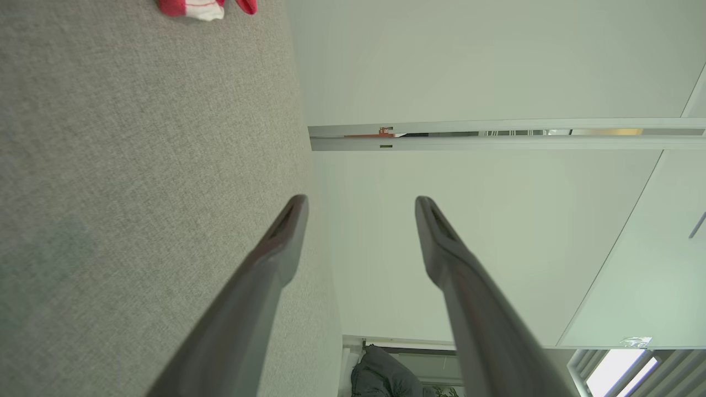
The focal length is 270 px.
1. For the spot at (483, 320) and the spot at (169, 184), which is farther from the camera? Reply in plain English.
For the spot at (483, 320) versus the spot at (169, 184), the deeper object is the spot at (169, 184).
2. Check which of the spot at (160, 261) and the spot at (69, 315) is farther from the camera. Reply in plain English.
Between the spot at (69, 315) and the spot at (160, 261), the one that lies farther from the camera is the spot at (160, 261).
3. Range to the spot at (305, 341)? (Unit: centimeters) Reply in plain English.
Along the camera's viewing axis, the spot at (305, 341) is 37.9 centimeters out.
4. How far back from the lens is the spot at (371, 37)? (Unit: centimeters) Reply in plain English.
The z-distance from the camera to the spot at (371, 37) is 62.1 centimeters.
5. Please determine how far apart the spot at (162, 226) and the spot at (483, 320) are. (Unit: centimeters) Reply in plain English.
The distance of the spot at (162, 226) from the spot at (483, 320) is about 16.9 centimeters.
